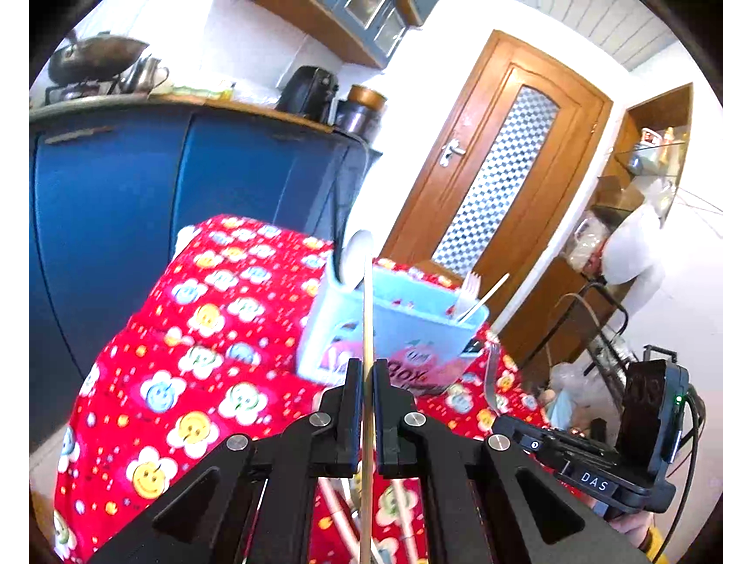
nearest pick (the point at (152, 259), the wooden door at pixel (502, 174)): The point at (152, 259)
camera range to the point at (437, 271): 163 centimetres
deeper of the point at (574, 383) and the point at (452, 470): The point at (574, 383)
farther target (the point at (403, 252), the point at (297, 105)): The point at (403, 252)
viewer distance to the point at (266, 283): 34 centimetres
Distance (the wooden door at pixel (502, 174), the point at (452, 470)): 161 centimetres
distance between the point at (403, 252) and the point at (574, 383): 129 centimetres
